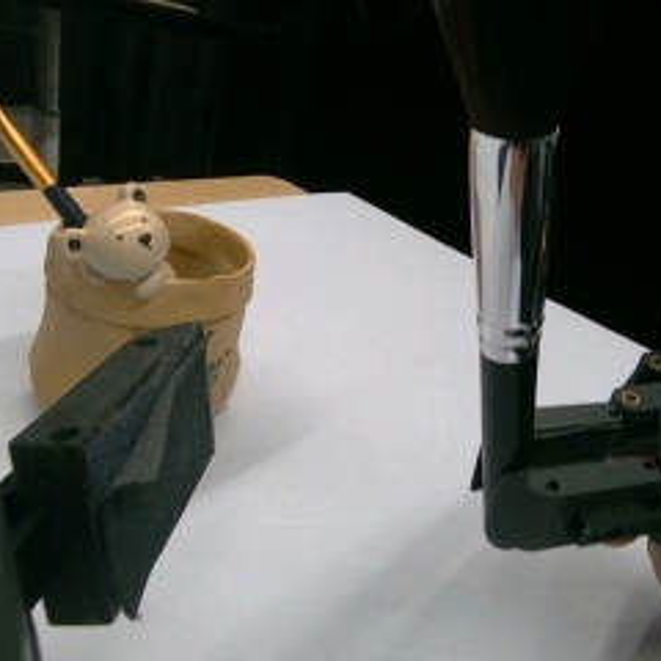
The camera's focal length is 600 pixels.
> Which side of the silver ferrule needs a block so the tan cup can't slide sideways into it, left or right, from the camera's view? Return JSON.
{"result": "left"}
> If a strip of tape covers one side edge of the picture far enough to hide the silver ferrule but not the tan cup, which edge is it on: left or right? Return JSON.
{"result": "right"}
> If this scene were split into depth-ordered layers for compositing, would the layer for the silver ferrule sit below the layer for the tan cup? Return JSON.
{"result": "no"}
